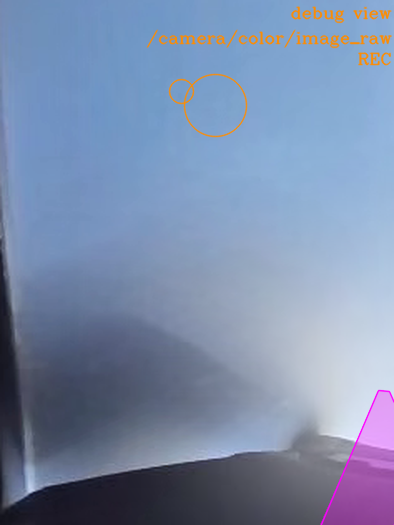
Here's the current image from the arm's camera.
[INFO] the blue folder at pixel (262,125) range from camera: 3.4 inches.
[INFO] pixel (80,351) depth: 3.0 inches.
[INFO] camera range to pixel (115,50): 2.8 inches.
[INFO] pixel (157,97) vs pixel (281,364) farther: Pixel (281,364).
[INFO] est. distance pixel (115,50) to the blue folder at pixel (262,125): 1.0 inches.
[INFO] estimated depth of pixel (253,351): 3.5 inches.
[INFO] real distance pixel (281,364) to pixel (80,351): 1.5 inches.
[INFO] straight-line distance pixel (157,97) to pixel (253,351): 1.8 inches.
